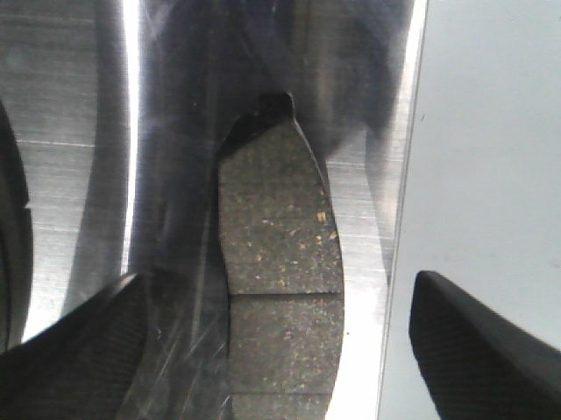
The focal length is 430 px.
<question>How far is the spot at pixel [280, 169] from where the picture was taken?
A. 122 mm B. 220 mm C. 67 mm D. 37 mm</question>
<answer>A</answer>
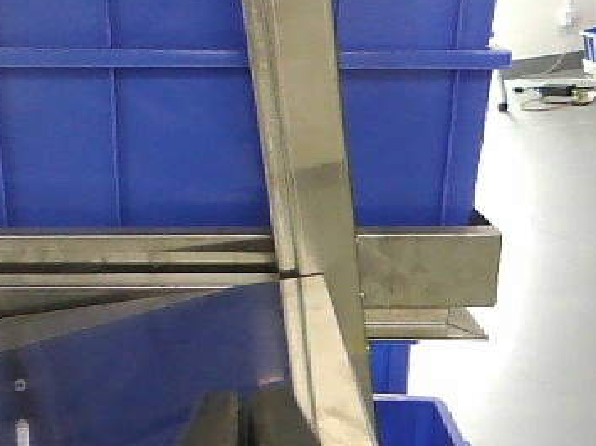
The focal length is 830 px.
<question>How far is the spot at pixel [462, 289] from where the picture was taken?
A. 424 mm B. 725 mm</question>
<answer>B</answer>
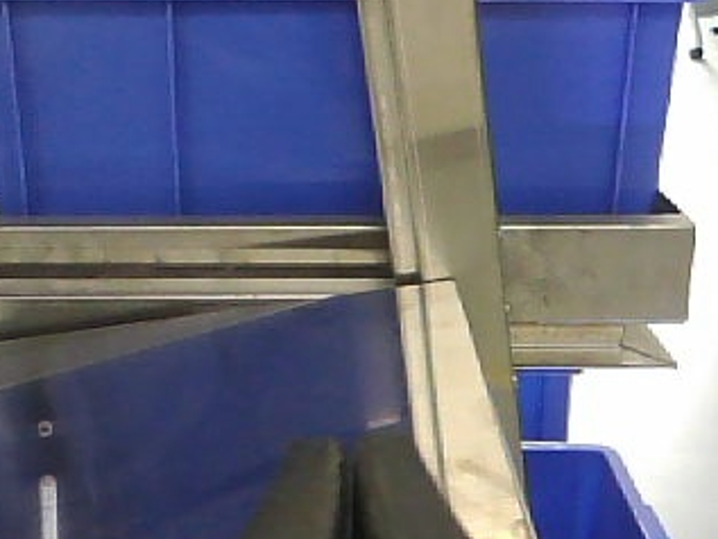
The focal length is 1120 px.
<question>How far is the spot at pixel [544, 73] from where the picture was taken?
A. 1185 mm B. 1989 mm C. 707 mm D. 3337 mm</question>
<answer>C</answer>
